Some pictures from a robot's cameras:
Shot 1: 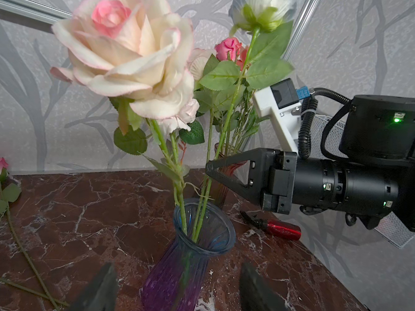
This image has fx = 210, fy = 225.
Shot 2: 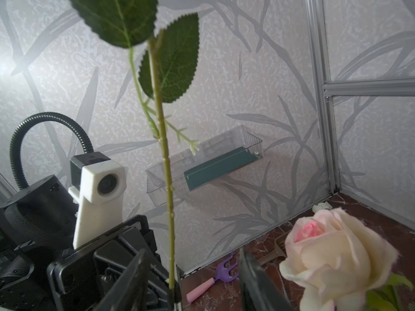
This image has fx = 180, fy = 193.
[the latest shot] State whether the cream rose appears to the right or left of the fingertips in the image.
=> right
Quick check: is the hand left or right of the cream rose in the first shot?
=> right
